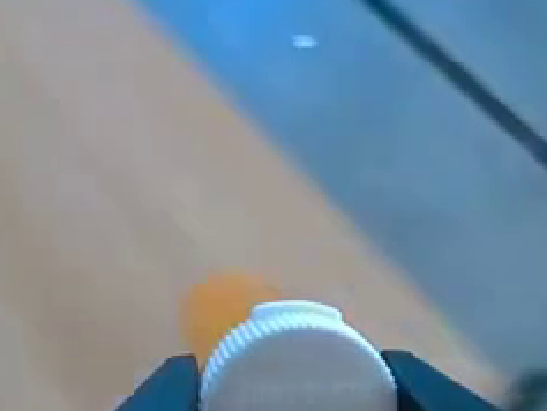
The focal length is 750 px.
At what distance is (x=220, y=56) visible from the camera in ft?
5.711

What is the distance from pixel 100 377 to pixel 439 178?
1487mm

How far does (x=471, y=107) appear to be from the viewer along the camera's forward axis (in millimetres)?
1855

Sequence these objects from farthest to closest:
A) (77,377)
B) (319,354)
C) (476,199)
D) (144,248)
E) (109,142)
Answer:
1. (476,199)
2. (109,142)
3. (144,248)
4. (77,377)
5. (319,354)

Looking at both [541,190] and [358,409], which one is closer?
[358,409]

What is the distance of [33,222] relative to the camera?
11.65 inches

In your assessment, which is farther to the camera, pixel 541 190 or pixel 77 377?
pixel 541 190

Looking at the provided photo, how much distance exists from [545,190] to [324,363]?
1774mm

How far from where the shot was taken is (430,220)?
1.604m

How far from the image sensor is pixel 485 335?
1460 millimetres

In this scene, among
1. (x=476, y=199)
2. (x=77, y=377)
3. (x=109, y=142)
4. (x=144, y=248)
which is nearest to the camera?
(x=77, y=377)

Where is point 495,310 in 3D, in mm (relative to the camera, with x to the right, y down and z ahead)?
(437, 210, 1507)

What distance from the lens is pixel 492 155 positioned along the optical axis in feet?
5.828

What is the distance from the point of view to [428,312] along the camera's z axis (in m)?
0.320

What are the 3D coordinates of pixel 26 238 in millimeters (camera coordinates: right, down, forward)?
(-98, 13, 291)

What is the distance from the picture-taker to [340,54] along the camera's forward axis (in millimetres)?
1850

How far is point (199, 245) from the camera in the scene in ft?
1.014

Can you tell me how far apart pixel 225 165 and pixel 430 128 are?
149.8 cm

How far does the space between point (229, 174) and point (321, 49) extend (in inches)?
61.36

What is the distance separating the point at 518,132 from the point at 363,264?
163.6 centimetres

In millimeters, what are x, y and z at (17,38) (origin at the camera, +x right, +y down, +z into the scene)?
(-120, -78, 346)

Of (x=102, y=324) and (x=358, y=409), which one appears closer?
(x=358, y=409)

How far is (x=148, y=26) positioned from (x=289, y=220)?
12.4 centimetres
